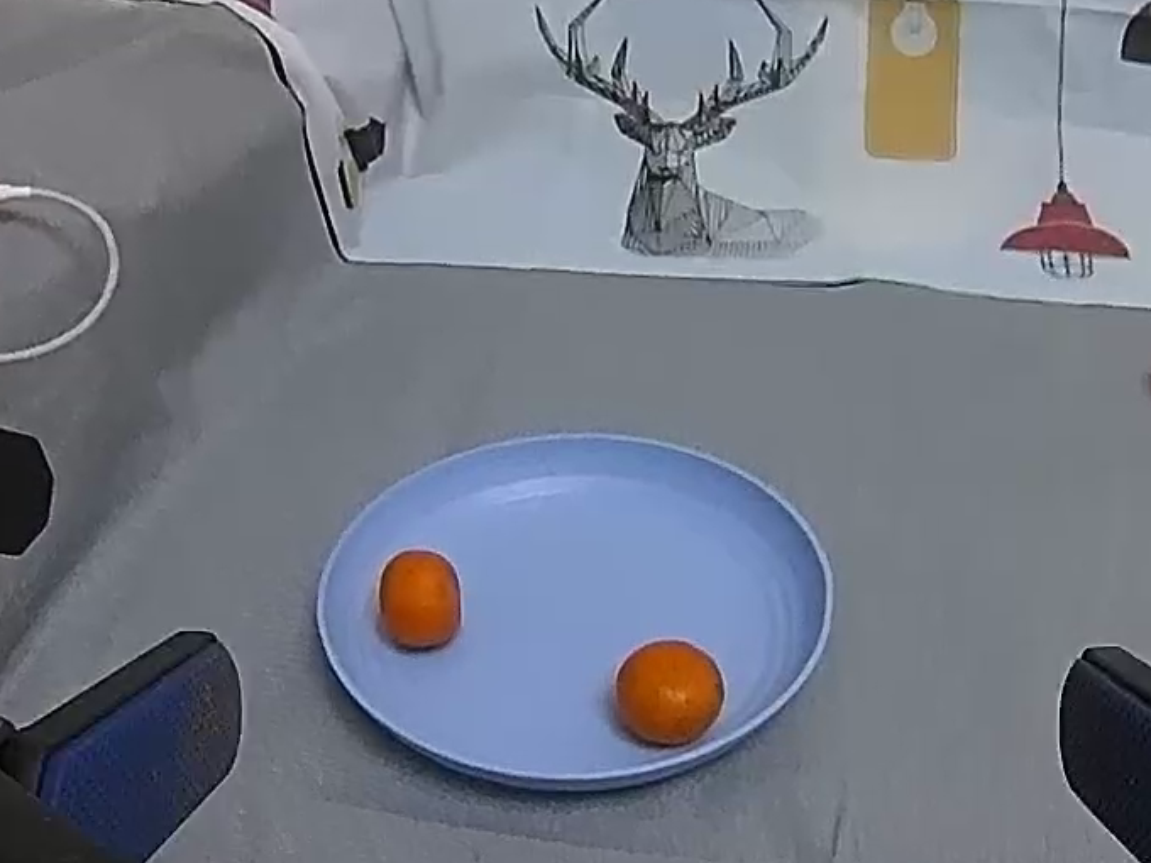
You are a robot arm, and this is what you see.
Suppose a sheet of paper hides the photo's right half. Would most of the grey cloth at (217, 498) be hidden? No
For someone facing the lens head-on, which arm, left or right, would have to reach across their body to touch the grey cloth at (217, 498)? Left
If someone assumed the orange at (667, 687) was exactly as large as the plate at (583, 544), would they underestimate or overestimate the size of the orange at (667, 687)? Overestimate
